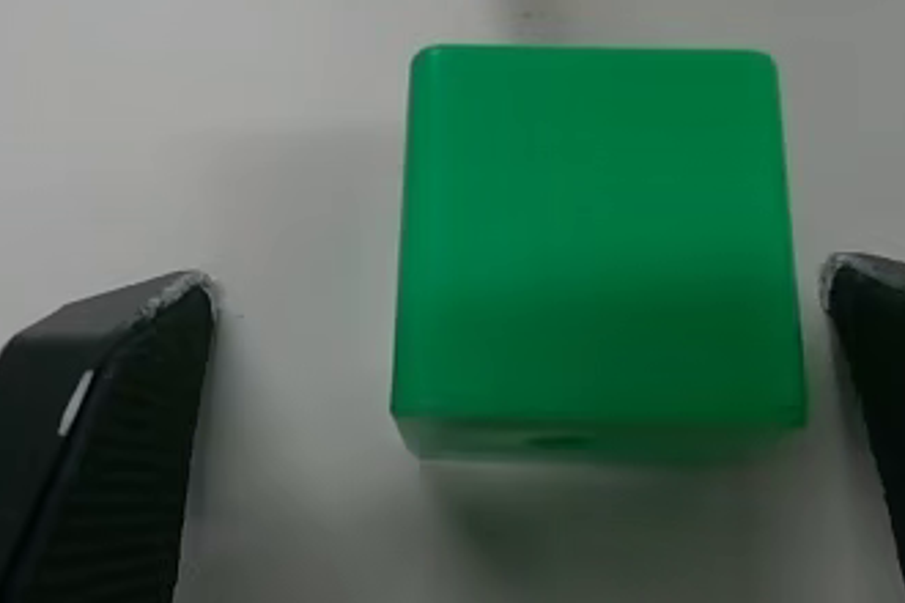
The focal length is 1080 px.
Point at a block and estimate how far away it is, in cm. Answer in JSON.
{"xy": [599, 272], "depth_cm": 8.0}
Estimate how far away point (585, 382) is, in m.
0.077
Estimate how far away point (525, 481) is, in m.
0.097
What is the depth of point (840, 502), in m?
0.094
